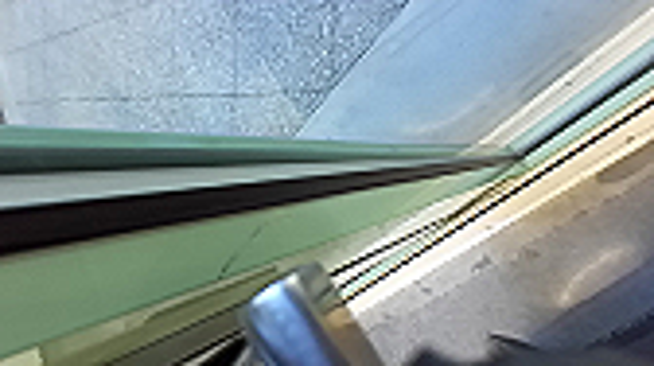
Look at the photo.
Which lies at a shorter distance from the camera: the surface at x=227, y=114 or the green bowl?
not visible
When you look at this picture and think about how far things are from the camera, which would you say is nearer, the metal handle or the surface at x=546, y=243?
the metal handle
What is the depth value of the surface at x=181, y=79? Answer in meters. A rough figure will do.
1.30 metres
